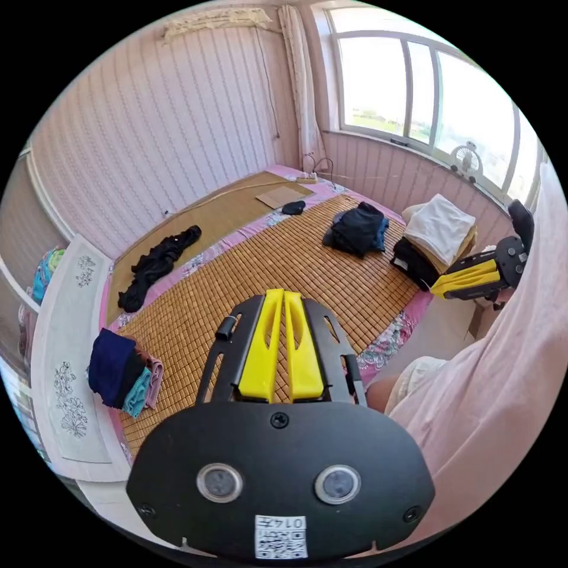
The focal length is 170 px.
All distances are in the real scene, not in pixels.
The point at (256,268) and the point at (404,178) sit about 1.599 metres from each other.
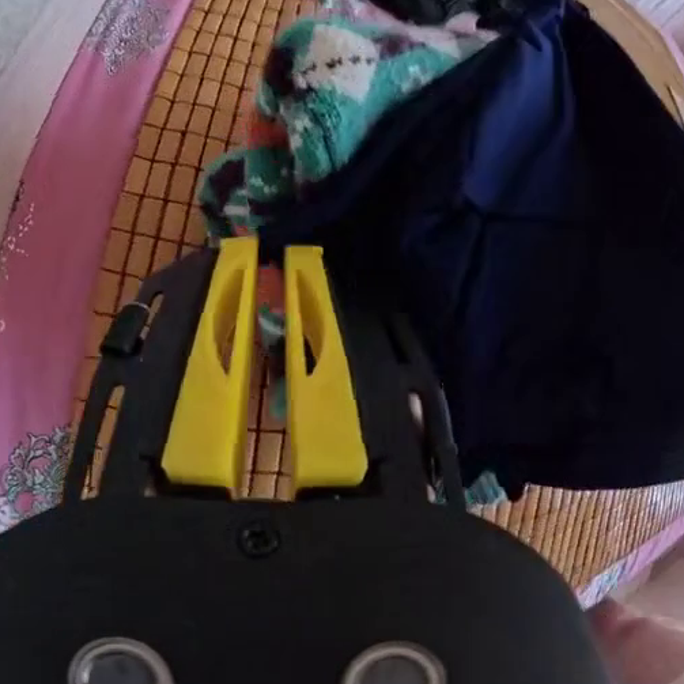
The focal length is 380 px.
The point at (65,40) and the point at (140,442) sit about 0.450 metres from each other.
